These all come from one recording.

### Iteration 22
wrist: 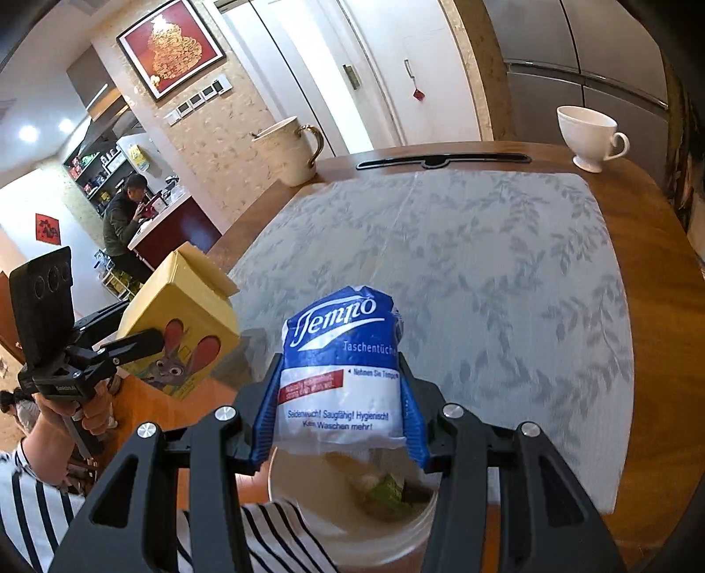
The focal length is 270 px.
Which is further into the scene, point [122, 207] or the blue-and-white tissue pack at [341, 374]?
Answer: point [122, 207]
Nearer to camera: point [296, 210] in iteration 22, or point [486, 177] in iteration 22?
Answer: point [486, 177] in iteration 22
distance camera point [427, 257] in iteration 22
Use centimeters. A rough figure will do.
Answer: about 22 centimeters

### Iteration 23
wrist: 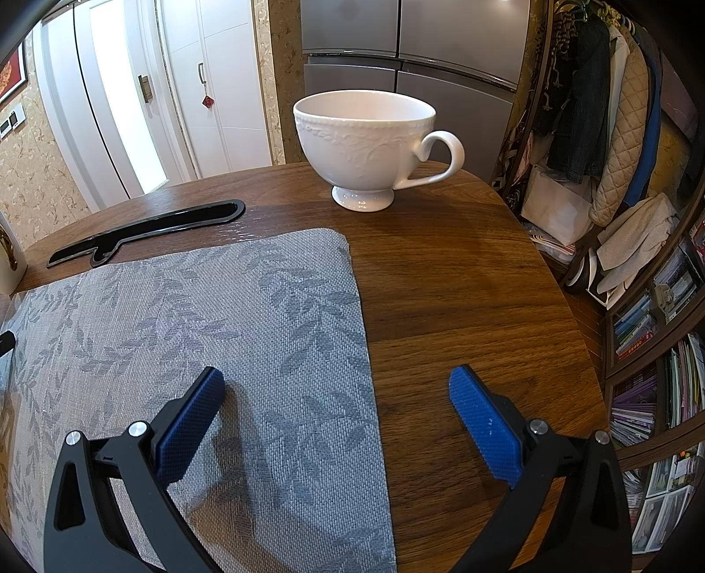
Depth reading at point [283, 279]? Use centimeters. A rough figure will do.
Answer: about 14 centimeters
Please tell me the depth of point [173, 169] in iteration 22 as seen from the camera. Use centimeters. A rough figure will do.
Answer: about 133 centimeters
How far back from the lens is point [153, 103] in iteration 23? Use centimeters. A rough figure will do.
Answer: about 100 centimeters
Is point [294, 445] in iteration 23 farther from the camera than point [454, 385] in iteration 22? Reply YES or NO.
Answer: NO
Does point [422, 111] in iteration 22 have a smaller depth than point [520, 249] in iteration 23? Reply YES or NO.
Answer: NO
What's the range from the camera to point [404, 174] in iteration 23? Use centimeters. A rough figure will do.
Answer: about 14 centimeters
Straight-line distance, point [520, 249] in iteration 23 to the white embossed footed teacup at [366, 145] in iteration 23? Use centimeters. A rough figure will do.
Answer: about 13 centimeters
